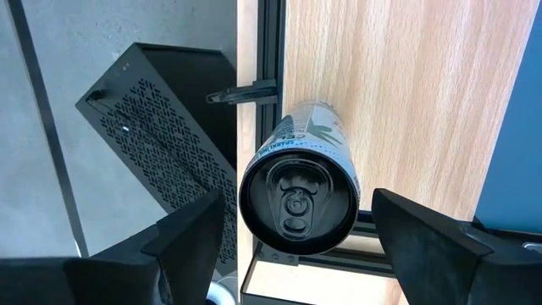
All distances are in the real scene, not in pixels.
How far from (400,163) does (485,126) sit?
72 mm

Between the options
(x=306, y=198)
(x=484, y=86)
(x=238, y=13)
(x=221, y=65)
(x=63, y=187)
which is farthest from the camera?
(x=63, y=187)

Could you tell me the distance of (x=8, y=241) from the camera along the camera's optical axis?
6.066ft

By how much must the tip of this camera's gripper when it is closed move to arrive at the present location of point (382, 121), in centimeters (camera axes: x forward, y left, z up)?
(13.3, -8.6, 4.9)

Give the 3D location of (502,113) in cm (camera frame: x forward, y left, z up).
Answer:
(22.1, -18.7, 3.5)

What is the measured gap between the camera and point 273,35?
26.2 centimetres

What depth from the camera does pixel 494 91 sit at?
0.218m

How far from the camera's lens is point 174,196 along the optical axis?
722mm

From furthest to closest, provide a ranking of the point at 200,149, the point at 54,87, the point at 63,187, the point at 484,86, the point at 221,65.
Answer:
the point at 63,187 > the point at 54,87 > the point at 221,65 > the point at 200,149 > the point at 484,86

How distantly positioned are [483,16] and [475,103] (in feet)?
0.215

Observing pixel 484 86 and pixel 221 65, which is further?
pixel 221 65

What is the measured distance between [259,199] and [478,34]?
21.9 cm

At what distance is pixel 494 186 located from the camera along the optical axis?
0.278 m

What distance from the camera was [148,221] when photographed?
150.5 cm

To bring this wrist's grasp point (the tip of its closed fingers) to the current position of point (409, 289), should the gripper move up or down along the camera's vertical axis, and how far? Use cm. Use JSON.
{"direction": "down", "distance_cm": 2.2}

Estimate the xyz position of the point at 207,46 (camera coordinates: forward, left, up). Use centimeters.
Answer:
(114.0, 27.7, 45.7)

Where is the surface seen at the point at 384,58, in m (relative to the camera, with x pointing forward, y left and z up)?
(0.228, -0.093, 0.081)

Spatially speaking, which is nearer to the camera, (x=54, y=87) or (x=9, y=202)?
(x=54, y=87)

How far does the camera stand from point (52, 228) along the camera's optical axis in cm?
170.8

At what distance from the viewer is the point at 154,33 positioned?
3.852 ft

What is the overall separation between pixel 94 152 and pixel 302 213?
1659mm

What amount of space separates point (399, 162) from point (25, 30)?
5.959 ft

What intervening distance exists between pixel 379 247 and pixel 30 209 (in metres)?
2.173

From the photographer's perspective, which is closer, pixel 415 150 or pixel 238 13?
pixel 415 150

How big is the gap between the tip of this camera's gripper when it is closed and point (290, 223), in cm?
0.9

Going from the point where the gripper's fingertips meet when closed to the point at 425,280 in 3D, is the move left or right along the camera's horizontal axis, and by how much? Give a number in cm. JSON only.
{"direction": "right", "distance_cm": 3.2}

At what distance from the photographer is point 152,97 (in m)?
0.648
